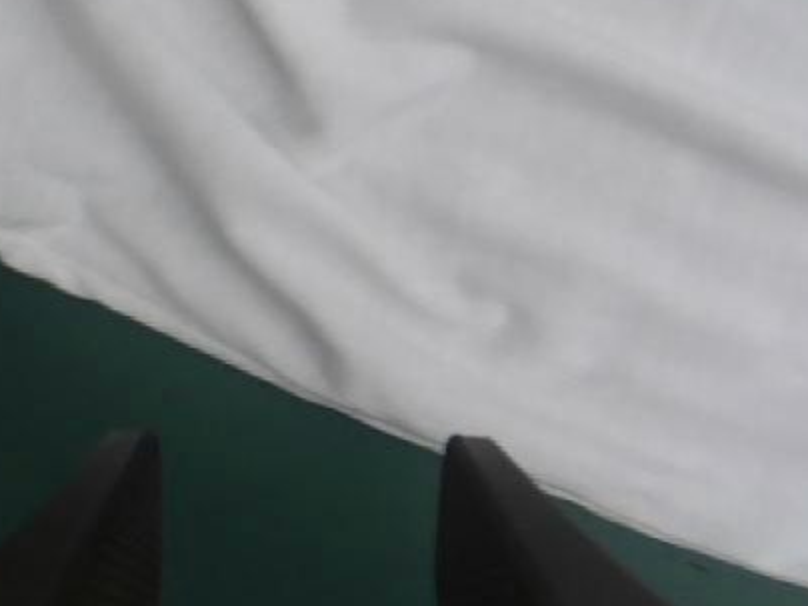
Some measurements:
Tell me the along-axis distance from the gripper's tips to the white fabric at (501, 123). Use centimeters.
~13.5 centimeters
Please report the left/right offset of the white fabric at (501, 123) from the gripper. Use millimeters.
Right 51 millimeters
